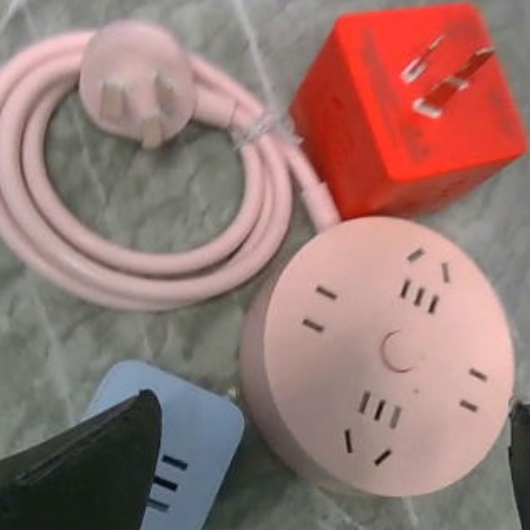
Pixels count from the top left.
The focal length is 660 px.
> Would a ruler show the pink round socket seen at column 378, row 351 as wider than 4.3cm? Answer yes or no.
Yes
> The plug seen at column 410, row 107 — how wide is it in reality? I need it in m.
It's about 0.079m across.
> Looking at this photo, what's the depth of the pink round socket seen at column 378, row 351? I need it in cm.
Somewhere near 22.7cm.
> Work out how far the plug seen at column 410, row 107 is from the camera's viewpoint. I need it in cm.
That's 21.6cm.
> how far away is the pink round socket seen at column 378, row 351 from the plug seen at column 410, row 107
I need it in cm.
About 8.2cm, straight-line.
